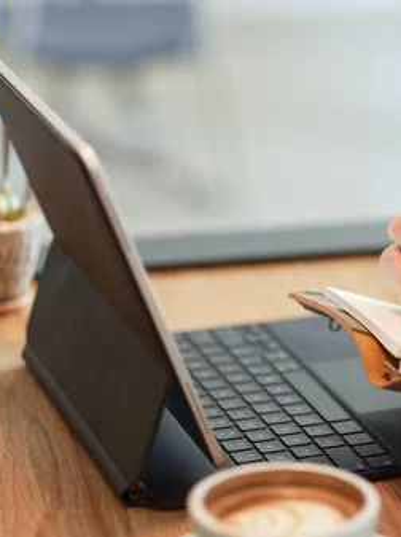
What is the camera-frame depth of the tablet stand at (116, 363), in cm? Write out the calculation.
Edges: (49, 252), (207, 475)
Physical size across the view ≈ 15.5 cm
Size in pixels = √((207 - 49)² + (475 - 252)²) = 273 px
Focal length ≈ 2050 px
Depth = focal length · physical size / size in pixels = 2050 · 15.5 / 273 = 116.4 cm
